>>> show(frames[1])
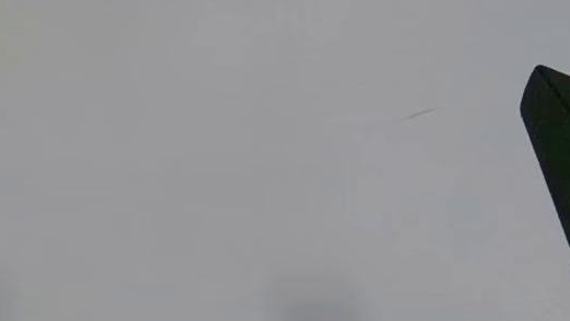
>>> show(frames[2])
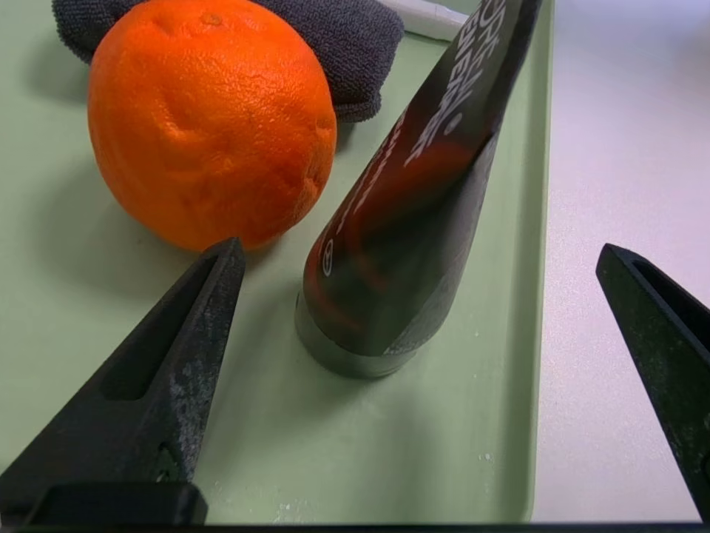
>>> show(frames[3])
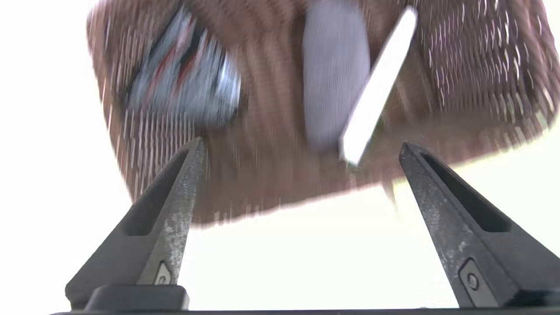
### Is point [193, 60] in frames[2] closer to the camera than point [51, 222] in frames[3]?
yes

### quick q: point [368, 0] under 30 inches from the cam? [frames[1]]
yes

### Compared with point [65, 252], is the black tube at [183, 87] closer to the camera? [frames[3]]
yes

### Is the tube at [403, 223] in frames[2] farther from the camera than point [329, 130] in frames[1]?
no

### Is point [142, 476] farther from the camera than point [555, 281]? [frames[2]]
no

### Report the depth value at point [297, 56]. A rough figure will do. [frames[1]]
12 inches

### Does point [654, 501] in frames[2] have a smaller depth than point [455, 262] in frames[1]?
yes

